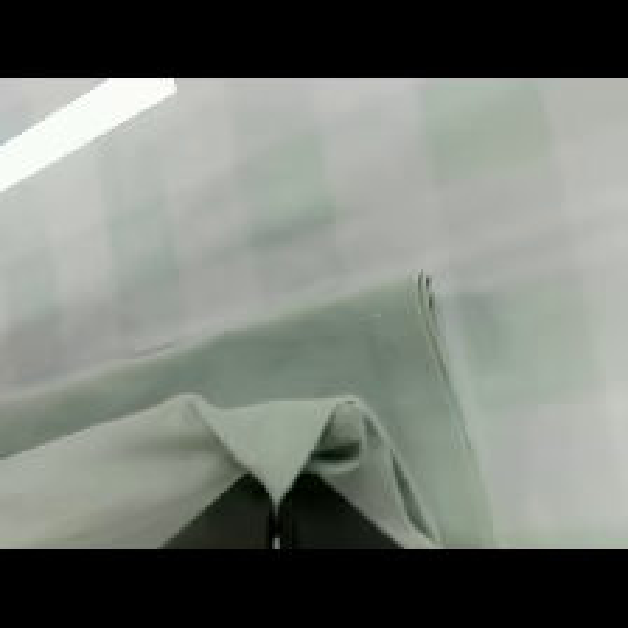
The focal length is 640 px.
depth to point (32, 393) (metres): 0.319
point (402, 121) observed depth (metres): 0.229
measured depth of point (51, 186) (metres): 0.324
straight-line distance point (472, 458) to point (402, 121) (metres): 0.120
nearer of point (492, 110) and point (278, 360): point (492, 110)
distance camera to point (514, 102) (metres): 0.210
straight-line distance point (32, 393) to point (51, 186) (metres): 0.105
straight-line distance point (514, 102) to point (278, 360) (metres): 0.119
